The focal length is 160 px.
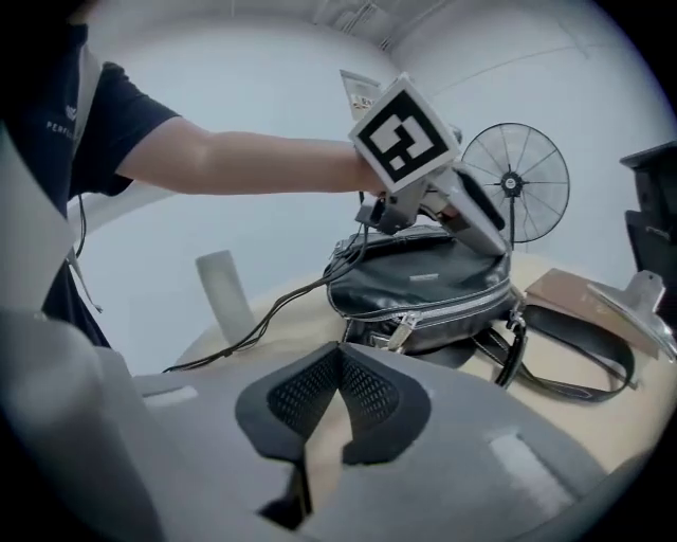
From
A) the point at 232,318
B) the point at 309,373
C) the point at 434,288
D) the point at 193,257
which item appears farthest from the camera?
the point at 193,257

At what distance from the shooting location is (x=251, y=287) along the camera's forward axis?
909 mm

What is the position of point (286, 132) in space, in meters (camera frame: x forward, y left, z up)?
(0.744, 0.316, 0.777)

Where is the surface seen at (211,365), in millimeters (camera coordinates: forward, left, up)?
(207, 227, -176)

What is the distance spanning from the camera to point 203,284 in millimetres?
201

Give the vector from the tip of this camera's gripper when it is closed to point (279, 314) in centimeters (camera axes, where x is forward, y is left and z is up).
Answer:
(24.1, 13.3, -6.1)

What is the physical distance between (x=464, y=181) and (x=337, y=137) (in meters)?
1.07

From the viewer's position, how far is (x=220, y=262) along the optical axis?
214mm

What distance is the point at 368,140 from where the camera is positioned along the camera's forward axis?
0.354ft

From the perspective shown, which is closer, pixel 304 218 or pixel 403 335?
pixel 403 335

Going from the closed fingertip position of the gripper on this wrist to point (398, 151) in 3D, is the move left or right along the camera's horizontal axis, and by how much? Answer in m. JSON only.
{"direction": "right", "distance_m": 0.051}

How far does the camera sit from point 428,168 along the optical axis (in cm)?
9.9

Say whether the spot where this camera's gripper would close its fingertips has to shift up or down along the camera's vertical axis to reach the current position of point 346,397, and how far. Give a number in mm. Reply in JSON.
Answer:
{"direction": "down", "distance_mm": 33}

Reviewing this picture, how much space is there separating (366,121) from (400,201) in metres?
0.07

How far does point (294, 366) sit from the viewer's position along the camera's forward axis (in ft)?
0.22

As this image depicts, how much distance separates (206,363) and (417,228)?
1.584ft

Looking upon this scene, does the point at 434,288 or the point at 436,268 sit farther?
the point at 436,268

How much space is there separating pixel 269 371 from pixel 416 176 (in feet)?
0.51

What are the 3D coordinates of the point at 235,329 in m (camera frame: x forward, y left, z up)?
(0.229, 0.176, -0.107)

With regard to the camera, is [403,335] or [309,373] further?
[403,335]

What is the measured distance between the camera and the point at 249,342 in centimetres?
24.7

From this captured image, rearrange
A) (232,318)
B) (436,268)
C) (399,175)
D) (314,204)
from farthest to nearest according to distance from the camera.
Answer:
(314,204) → (232,318) → (436,268) → (399,175)

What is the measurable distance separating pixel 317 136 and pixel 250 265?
0.91m

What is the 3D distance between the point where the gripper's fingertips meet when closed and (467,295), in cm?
13.2

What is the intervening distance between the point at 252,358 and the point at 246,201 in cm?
90.9

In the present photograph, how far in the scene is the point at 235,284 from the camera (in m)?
0.23

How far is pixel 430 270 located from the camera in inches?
7.31
